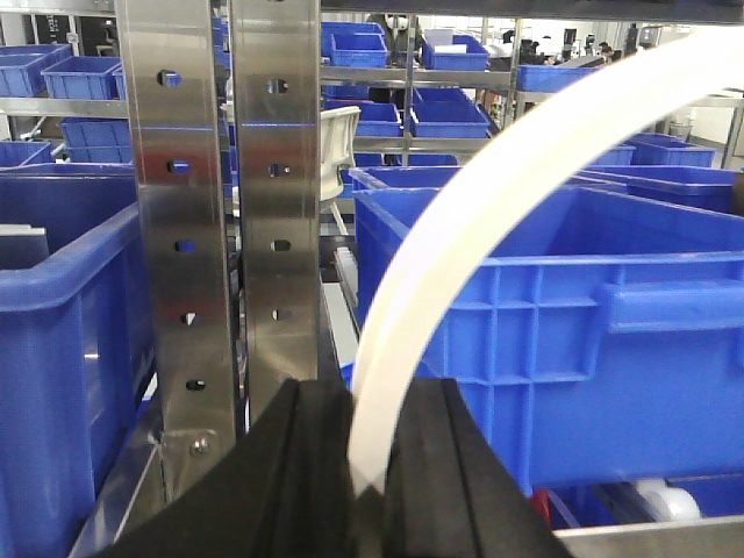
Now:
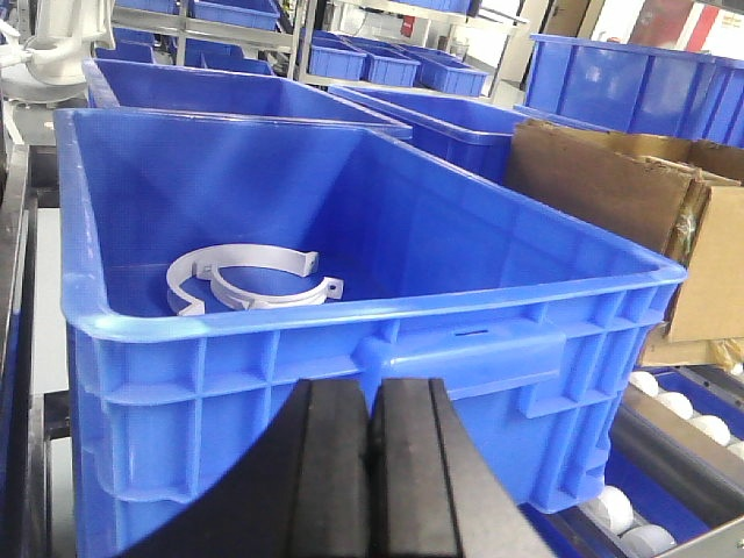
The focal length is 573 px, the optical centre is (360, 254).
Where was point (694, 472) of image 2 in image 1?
out of view
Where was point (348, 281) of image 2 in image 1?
hidden
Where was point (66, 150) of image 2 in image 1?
[370, 205]
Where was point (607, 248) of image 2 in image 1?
out of view
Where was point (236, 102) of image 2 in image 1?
hidden
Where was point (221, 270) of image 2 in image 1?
hidden
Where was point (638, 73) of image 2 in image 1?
out of view
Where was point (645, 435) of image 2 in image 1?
out of view
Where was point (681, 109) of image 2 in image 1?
out of view
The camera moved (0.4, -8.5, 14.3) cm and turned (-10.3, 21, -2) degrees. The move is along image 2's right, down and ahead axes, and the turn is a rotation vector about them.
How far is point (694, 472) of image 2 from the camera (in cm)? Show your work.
In image 1: out of view, so can't triangulate
Estimated depth ≈ 41.8 cm
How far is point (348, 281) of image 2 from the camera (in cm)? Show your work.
In image 1: hidden, so can't triangulate
Estimated depth ≈ 62.7 cm
